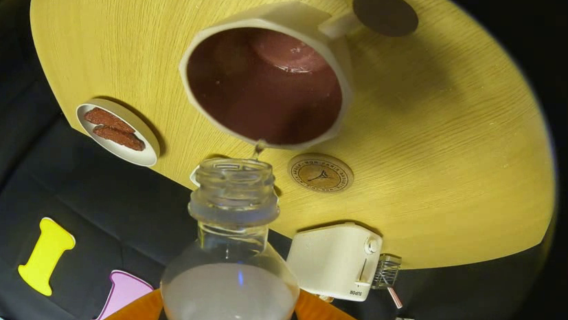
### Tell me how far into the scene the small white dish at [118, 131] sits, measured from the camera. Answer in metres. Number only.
0.335

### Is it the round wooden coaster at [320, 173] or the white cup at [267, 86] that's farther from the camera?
round wooden coaster

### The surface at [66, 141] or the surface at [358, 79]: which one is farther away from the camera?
surface at [66, 141]

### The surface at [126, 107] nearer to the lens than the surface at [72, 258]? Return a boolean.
true

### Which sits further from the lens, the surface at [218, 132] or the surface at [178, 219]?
surface at [178, 219]

